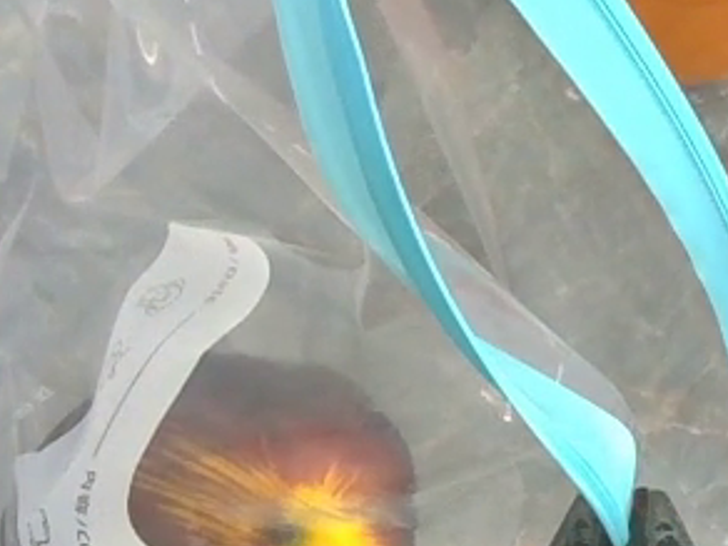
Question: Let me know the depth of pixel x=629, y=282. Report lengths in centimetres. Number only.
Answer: 40.6

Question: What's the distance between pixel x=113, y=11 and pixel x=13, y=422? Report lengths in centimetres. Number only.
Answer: 12.7

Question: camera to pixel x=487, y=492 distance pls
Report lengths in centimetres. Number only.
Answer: 36.2

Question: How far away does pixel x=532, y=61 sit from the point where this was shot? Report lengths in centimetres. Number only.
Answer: 41.3

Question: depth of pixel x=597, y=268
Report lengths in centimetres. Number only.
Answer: 40.3

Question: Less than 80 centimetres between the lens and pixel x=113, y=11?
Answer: Yes.

